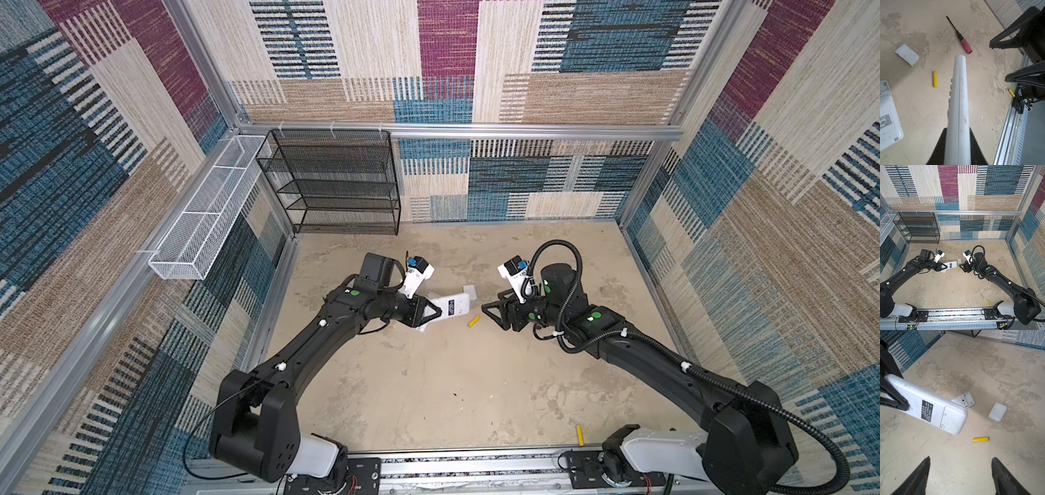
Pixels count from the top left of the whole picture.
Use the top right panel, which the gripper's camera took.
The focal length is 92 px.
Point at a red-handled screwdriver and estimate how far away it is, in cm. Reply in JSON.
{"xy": [959, 36], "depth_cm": 35.8}
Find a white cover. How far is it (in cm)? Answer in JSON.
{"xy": [907, 55], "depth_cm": 24.7}
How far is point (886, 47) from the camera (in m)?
0.239
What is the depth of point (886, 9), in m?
0.261
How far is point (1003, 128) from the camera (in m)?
0.371
